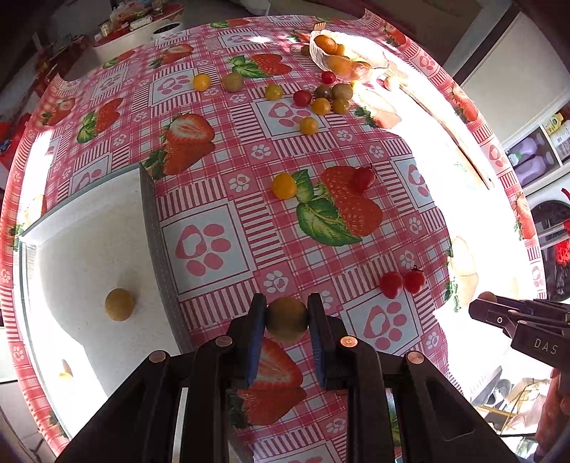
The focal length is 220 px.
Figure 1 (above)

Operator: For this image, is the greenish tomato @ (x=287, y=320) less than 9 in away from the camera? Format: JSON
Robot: {"result": true}
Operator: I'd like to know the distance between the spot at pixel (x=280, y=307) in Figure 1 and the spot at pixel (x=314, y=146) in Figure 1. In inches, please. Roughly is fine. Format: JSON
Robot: {"result_in": 7}
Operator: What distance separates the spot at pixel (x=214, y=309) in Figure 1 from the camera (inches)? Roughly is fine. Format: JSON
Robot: {"result_in": 6}
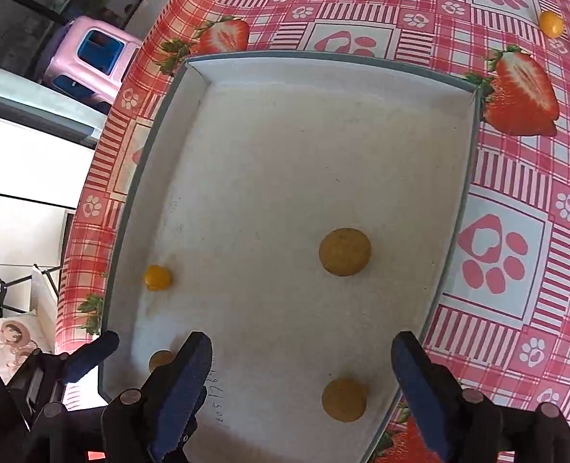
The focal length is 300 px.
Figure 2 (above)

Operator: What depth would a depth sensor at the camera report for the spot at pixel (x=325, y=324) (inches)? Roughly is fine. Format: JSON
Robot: {"result_in": 6}
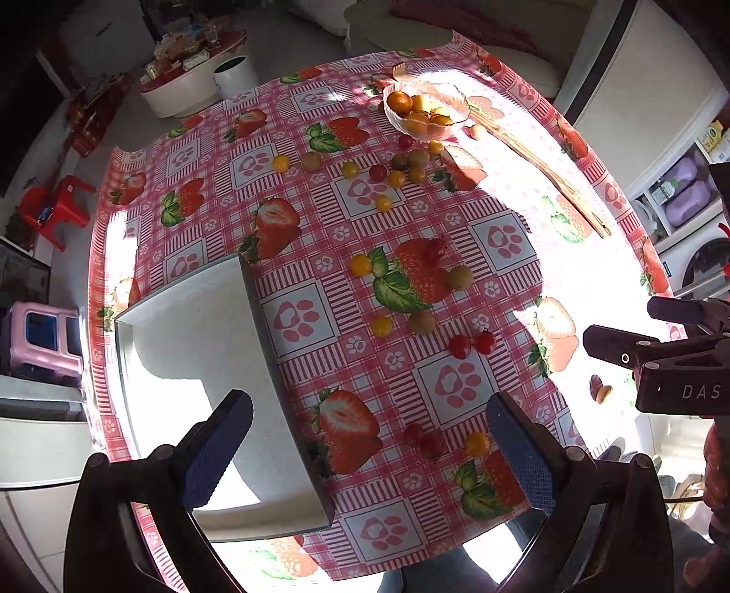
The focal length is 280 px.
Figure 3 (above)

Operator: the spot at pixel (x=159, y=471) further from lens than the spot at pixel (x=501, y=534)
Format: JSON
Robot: {"result": false}
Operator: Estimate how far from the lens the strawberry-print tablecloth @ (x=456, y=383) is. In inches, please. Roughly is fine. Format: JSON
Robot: {"result_in": 10}
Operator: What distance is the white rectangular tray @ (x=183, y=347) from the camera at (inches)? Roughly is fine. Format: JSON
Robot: {"result_in": 11}
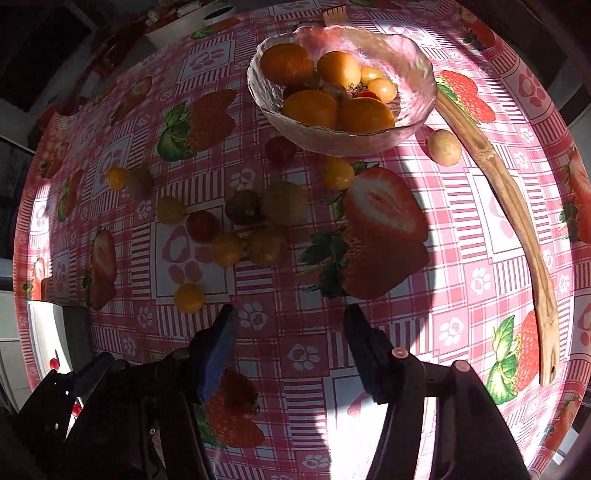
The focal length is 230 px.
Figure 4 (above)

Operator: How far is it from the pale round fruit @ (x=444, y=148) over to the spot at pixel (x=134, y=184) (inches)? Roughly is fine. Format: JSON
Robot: {"result_in": 9}
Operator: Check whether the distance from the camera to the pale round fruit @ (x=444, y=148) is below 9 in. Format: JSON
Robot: {"result": true}
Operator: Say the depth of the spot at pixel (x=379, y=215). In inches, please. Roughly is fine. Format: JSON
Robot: {"result_in": 5}
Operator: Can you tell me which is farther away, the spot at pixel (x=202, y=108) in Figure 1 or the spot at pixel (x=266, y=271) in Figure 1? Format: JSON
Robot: {"result": "spot at pixel (x=202, y=108) in Figure 1"}
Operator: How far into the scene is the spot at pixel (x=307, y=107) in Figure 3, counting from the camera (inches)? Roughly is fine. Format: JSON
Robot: {"result_in": 14}
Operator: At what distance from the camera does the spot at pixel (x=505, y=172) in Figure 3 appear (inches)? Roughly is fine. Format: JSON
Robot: {"result_in": 13}
